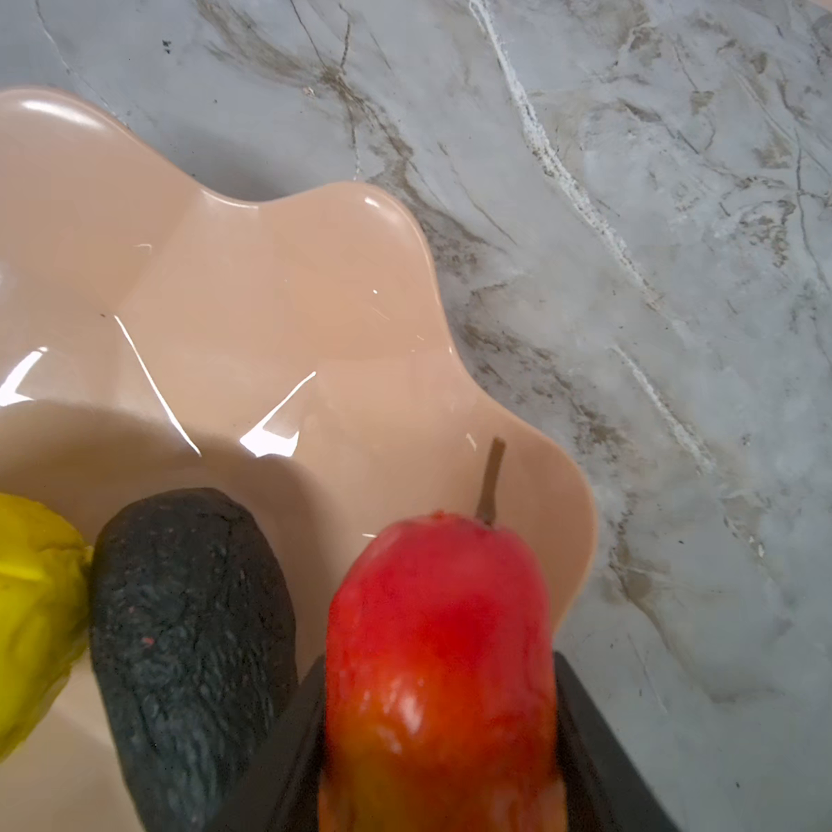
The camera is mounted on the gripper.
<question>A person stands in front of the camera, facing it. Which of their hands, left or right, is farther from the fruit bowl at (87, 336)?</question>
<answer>left</answer>
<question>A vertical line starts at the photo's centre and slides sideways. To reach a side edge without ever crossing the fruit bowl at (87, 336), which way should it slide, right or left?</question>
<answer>right</answer>
